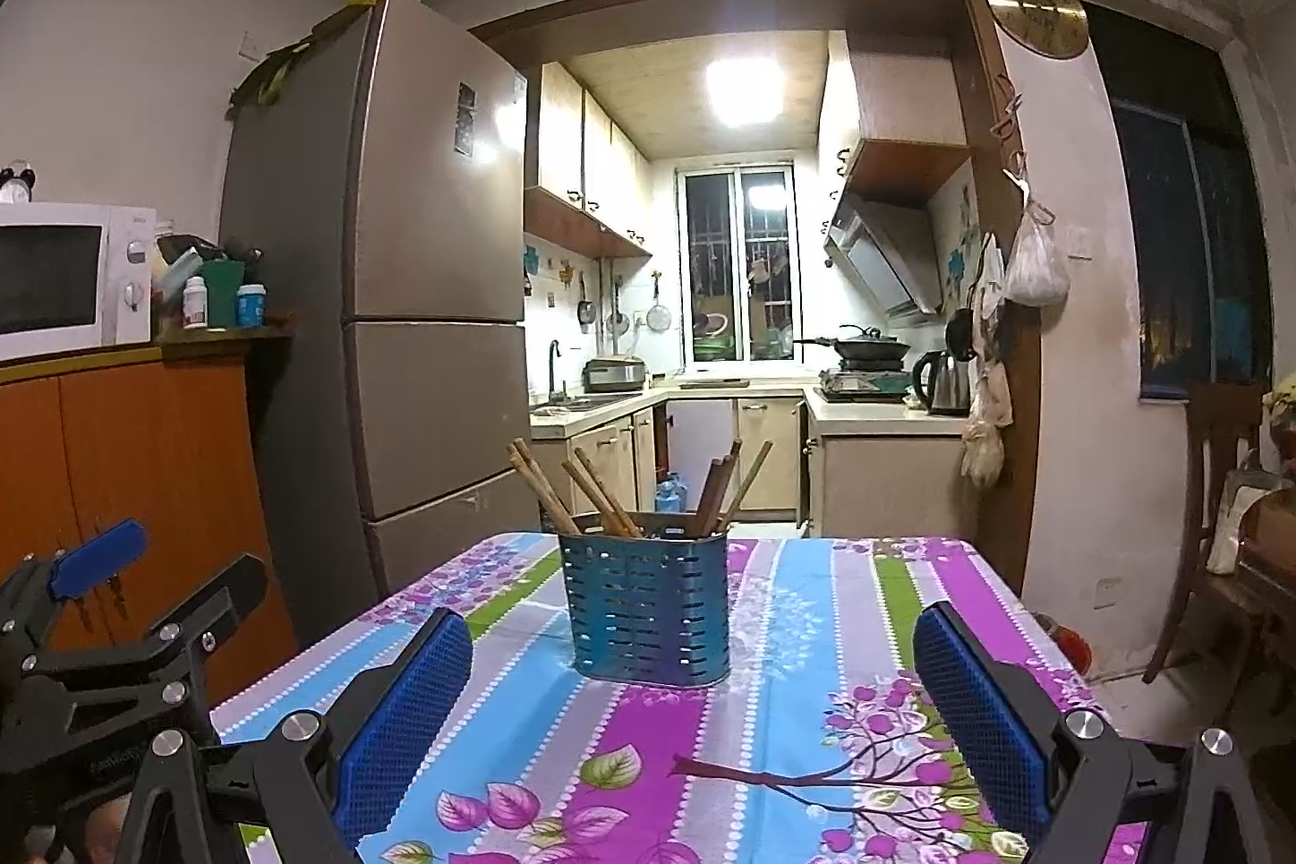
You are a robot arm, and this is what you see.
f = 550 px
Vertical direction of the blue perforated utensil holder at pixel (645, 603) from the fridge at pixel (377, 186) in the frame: down
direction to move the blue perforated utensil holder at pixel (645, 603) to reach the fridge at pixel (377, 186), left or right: left
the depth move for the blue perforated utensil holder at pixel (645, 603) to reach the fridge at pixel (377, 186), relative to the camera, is farther
